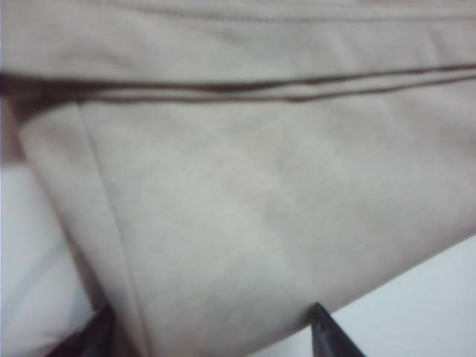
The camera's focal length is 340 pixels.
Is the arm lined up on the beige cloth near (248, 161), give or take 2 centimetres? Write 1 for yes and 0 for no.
0

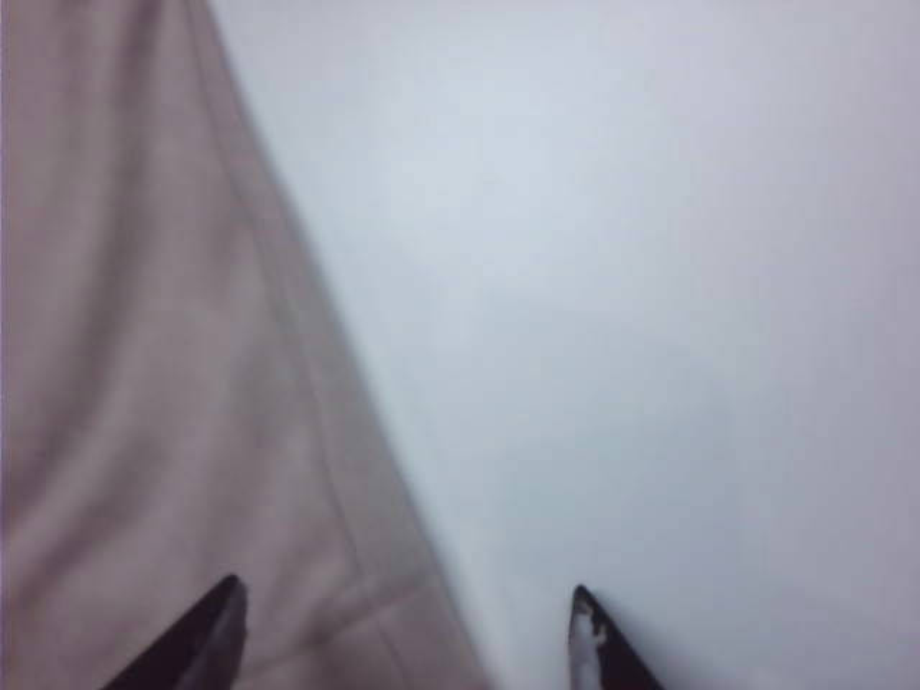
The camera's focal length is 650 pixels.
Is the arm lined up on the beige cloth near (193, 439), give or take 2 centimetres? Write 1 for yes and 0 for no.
0

